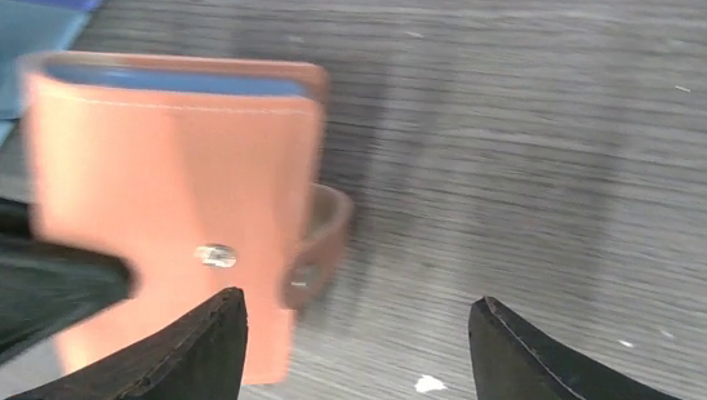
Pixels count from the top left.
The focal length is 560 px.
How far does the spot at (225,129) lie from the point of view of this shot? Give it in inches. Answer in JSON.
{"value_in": 5.7}
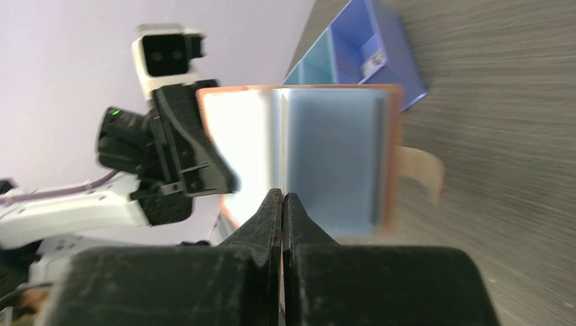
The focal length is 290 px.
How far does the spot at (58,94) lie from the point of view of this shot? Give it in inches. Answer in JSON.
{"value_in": 24.8}
